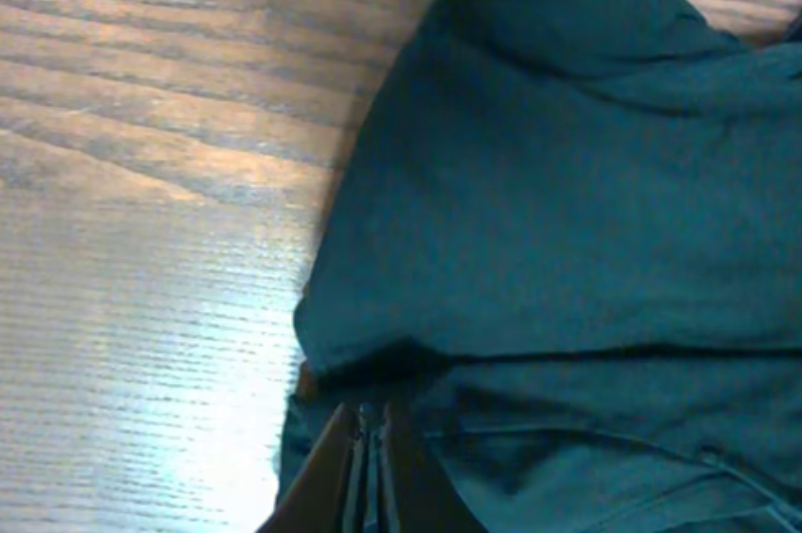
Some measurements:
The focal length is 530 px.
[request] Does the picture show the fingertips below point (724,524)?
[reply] No.
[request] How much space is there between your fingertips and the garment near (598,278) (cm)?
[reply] 13.6 centimetres.
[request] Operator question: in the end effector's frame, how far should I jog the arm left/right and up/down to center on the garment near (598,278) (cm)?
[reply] 8.7 centimetres to the right / 2.7 centimetres down.
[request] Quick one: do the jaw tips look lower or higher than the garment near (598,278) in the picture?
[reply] Lower.
